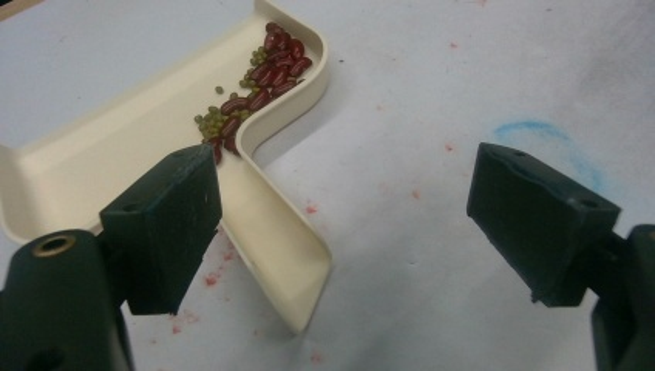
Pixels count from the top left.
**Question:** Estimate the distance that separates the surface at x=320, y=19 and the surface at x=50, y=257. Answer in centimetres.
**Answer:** approximately 20.7 centimetres

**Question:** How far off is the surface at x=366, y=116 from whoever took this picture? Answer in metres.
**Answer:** approximately 0.171 metres

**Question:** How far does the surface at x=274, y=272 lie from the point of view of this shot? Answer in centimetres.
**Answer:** approximately 13.6 centimetres

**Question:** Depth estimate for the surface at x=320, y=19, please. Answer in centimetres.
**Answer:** approximately 22.1 centimetres

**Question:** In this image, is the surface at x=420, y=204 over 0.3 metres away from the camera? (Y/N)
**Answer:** N

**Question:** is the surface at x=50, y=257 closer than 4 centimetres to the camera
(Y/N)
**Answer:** N

